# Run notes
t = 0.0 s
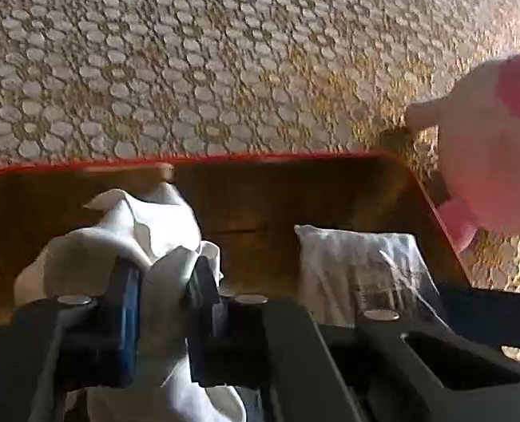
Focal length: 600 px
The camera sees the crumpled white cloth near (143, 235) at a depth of 15.5 cm.
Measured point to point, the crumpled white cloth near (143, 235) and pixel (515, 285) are 23.8 cm apart.
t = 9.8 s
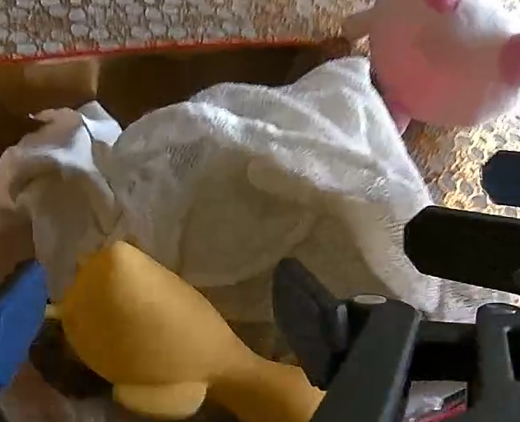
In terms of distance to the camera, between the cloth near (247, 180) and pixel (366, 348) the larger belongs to the cloth near (247, 180).
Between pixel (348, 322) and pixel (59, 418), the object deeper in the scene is pixel (59, 418).
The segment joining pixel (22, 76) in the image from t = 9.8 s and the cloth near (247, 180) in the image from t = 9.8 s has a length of 11.0 cm.
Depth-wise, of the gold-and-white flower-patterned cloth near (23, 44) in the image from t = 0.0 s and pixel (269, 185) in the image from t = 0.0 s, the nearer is pixel (269, 185) in the image from t = 0.0 s.
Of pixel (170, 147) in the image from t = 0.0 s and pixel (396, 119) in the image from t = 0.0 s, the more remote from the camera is pixel (396, 119) in the image from t = 0.0 s.
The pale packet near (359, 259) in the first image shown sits 20.4 cm from the camera.
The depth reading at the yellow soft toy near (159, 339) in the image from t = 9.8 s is 17.5 cm.
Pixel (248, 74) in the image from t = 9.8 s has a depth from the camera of 27.9 cm.
